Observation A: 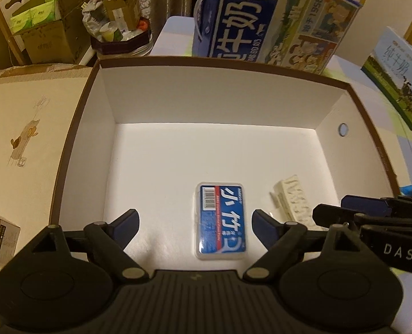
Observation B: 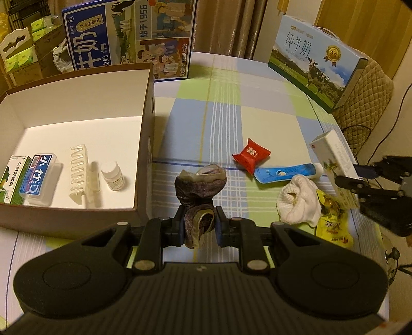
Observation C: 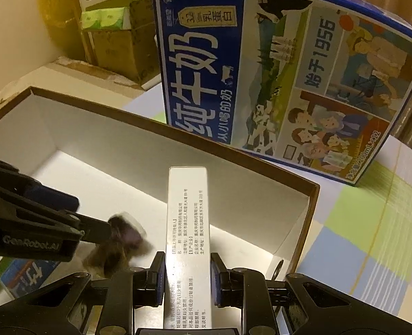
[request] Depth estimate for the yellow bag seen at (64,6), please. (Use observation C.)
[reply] Around 99.7 centimeters.
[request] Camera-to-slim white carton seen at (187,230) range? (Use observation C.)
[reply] Around 13.3 centimeters.
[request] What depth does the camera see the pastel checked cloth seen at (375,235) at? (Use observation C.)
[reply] Around 26.6 centimeters.
